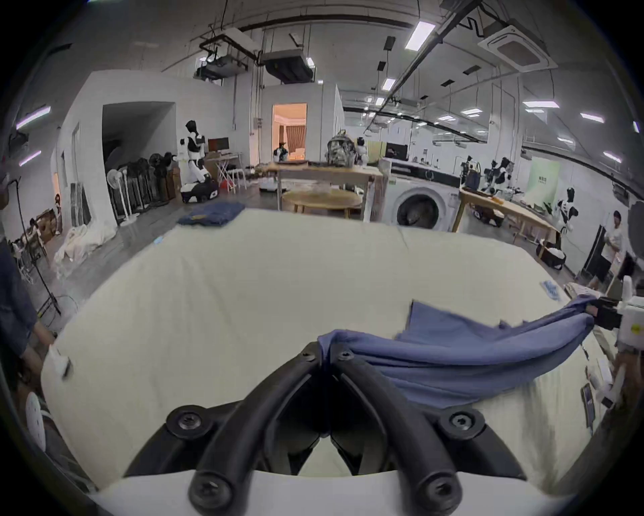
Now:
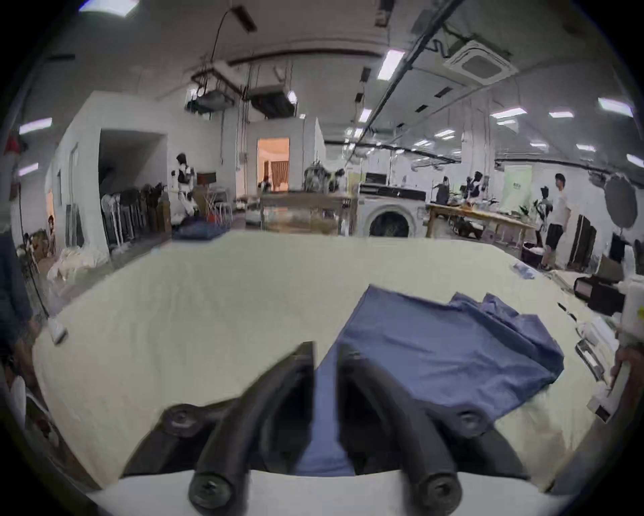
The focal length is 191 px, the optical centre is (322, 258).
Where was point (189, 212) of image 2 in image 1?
[199, 179]
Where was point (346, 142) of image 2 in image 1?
[366, 110]
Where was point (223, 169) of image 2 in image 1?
[236, 135]
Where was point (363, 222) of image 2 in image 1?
[392, 204]
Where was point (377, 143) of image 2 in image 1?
[398, 113]
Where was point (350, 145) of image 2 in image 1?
[370, 113]
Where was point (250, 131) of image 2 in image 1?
[265, 96]
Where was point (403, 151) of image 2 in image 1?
[425, 124]
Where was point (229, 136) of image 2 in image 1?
[242, 101]
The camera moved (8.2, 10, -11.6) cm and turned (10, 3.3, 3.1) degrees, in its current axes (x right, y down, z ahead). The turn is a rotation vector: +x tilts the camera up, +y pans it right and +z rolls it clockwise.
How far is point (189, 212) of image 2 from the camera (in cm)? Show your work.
Match in image 1: (199, 179)
Lens distortion: too large to triangulate
Depth ≈ 304.5 cm
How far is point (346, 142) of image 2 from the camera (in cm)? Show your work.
Match in image 1: (366, 110)
Lens distortion: too large to triangulate
Depth ≈ 739.1 cm
